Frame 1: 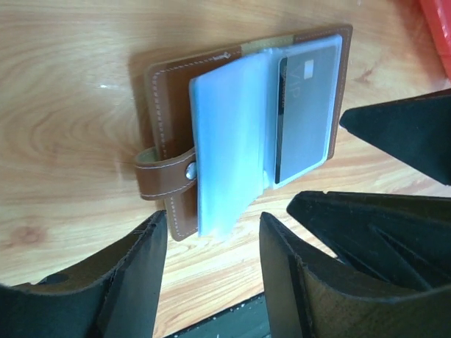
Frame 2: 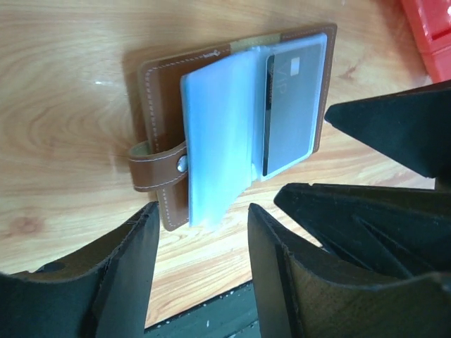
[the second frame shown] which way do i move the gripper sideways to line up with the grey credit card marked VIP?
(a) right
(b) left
a
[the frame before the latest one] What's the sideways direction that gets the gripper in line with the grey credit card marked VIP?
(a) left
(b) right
b
